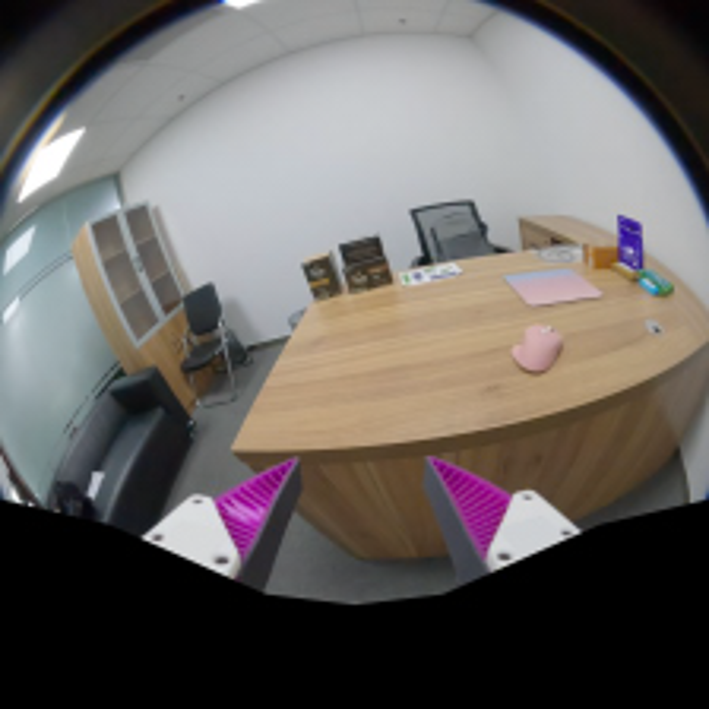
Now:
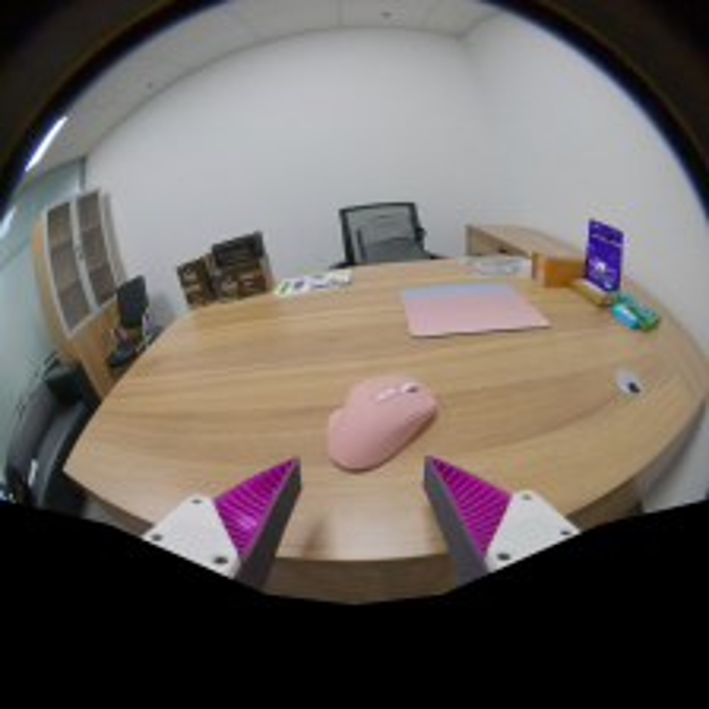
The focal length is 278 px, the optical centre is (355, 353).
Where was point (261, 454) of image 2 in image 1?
[478, 376]
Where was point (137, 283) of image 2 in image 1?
[207, 290]
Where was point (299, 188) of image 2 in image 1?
[363, 192]
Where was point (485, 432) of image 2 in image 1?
[587, 350]
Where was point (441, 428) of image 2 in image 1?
[567, 351]
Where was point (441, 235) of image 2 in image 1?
[497, 230]
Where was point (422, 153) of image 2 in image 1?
[469, 154]
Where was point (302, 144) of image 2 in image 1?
[360, 151]
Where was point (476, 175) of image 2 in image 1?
[517, 171]
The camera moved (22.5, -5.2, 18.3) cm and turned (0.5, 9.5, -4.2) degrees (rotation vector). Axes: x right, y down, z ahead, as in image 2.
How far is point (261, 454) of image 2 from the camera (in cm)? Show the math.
In image 1: (478, 376)
Lens distortion: too large to triangulate
Estimated depth ≈ 26.8 cm
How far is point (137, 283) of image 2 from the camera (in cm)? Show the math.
In image 1: (207, 290)
Lens distortion: too large to triangulate
Estimated depth ≈ 159.7 cm
